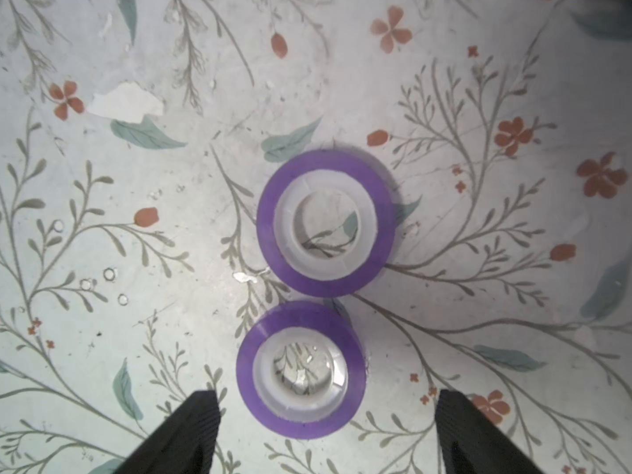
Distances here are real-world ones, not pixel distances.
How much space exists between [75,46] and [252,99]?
76 millimetres

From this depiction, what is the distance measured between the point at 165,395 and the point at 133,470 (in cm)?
8.5

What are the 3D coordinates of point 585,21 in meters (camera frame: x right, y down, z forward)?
(0.097, -0.072, 0.103)

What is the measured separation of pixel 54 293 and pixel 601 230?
0.23 metres

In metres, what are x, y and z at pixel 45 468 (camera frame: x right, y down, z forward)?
(-0.137, 0.110, 0.153)

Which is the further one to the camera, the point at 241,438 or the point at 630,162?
the point at 241,438

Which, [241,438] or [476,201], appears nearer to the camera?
[476,201]

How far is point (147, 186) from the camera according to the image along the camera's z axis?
129mm

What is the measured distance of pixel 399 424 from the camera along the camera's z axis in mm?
130

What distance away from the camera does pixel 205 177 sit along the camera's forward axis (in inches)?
4.94

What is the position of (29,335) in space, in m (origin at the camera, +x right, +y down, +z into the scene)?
(-0.135, 0.043, 0.143)

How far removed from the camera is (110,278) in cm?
13.6

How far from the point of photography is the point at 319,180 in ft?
0.38

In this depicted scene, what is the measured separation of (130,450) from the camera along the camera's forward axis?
0.15 metres

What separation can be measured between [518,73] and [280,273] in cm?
11.4

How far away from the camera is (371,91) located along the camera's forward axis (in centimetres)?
11.5

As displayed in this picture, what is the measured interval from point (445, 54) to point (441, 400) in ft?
0.42

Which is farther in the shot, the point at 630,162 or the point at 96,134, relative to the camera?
the point at 96,134

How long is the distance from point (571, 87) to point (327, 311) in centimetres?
12.2

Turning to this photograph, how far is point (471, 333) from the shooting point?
121 millimetres

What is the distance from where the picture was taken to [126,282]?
13.5cm
